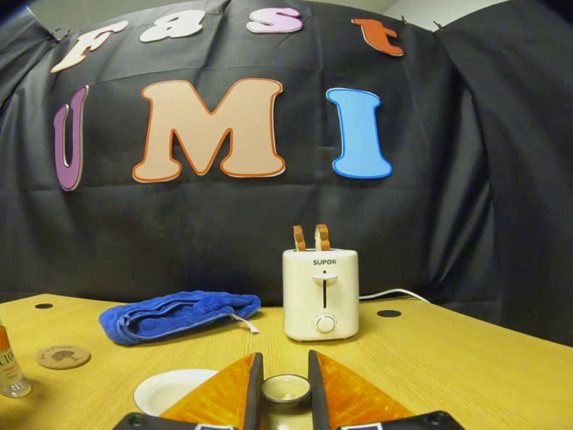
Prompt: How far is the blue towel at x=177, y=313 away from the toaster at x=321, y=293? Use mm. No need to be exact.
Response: Somewhere around 291 millimetres.

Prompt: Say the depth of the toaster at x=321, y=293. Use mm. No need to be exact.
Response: Somewhere near 406 millimetres.

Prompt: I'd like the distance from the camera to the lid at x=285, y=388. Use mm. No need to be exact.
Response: Around 103 millimetres.

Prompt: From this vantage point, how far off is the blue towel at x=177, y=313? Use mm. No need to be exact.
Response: I'd say 457 millimetres.

